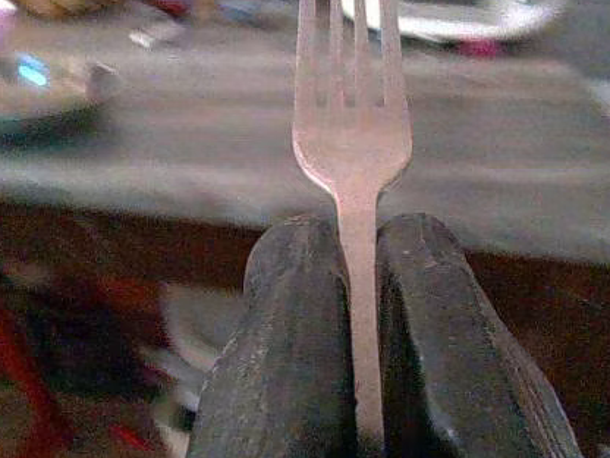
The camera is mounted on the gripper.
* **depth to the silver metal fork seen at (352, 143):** 115 mm
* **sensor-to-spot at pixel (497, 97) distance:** 508 mm
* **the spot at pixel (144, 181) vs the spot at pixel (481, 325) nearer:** the spot at pixel (481, 325)
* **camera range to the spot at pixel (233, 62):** 579 mm
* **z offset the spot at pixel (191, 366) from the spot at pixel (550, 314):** 489 mm
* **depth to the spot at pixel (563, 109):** 487 mm
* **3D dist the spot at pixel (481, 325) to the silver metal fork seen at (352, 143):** 57 mm
